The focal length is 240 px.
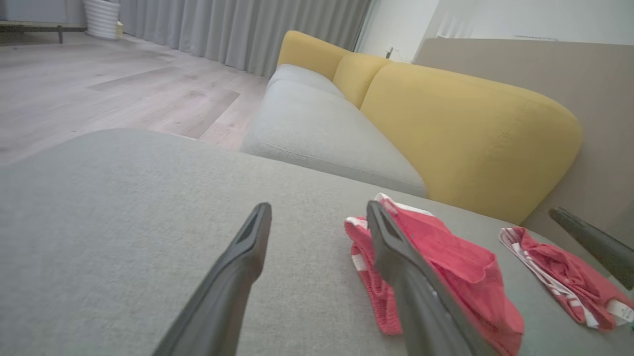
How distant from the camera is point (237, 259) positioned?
0.07m

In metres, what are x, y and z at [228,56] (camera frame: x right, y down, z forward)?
(-1.206, -1.809, 3.241)

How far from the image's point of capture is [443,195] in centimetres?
73.1

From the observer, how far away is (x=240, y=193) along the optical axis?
1.040 feet

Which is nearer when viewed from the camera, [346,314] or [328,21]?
[346,314]

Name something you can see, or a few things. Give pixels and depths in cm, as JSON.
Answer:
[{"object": "paler grey seat", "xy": [322, 128], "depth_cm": 74.4}, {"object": "yellow backrest", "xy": [470, 128], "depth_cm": 68.8}]

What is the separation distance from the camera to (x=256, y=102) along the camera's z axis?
84.68 inches

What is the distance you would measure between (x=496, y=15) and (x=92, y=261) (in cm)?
210.1

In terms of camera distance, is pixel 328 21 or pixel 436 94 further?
pixel 328 21

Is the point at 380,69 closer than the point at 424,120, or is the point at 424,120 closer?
the point at 424,120

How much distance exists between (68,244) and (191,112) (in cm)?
149.4

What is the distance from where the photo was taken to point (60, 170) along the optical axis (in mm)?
262

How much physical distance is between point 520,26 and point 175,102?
2049 millimetres

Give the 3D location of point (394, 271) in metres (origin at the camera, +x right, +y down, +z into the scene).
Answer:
(0.025, 0.027, 0.080)

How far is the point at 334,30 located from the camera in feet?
10.68

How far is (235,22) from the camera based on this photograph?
3.05 m

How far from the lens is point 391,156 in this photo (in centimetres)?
77.6

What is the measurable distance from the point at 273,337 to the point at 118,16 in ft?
11.91
